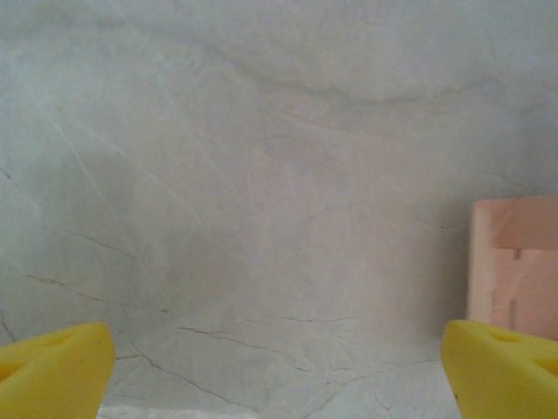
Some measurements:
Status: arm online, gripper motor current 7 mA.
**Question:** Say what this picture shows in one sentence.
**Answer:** Two yellow gripper fingers are open over a marbled grey surface, with a pink container partly visible on the right.

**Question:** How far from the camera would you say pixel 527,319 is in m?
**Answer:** Approx. 0.221 m.

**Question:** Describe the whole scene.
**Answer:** A grey, marble-patterned surface with thin veins fills most of the view. Part of a pink box or tray shows at the right edge, and two yellow gripper fingers come in from the lower corners.

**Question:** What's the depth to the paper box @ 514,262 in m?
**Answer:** Approx. 0.214 m.

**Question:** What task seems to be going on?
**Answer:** Unclear; nothing is being held

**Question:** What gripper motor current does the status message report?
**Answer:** 7 mA

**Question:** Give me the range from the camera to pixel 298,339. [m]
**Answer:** Approx. 0.158 m.

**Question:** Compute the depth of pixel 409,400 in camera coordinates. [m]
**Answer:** Approx. 0.197 m.

